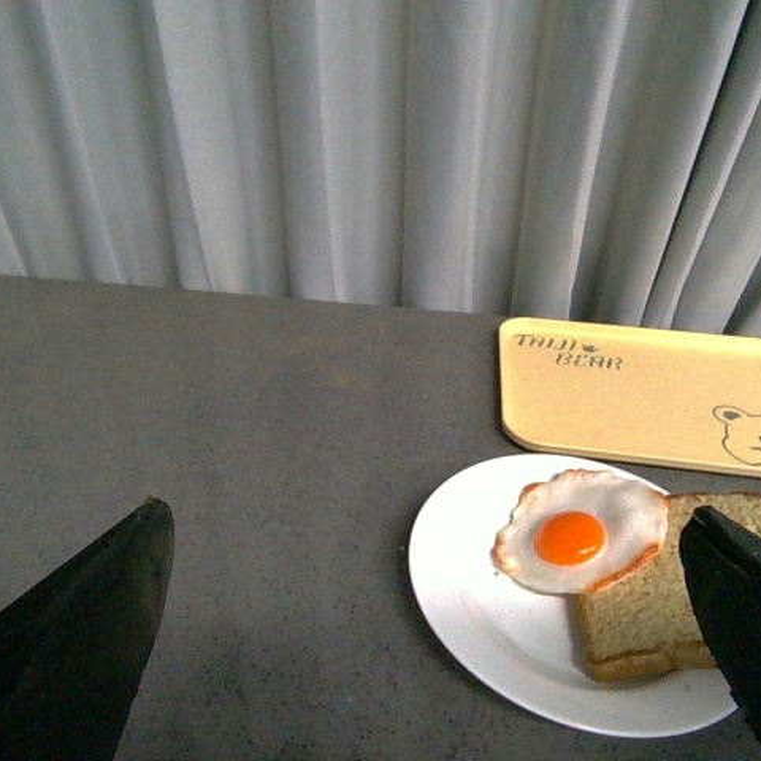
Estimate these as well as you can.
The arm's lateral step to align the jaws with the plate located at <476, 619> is 5.4 centimeters to the right.
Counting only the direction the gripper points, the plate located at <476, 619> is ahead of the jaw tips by 16.8 centimeters.
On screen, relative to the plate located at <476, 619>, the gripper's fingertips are higher.
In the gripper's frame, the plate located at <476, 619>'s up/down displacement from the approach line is 22.3 centimeters down.
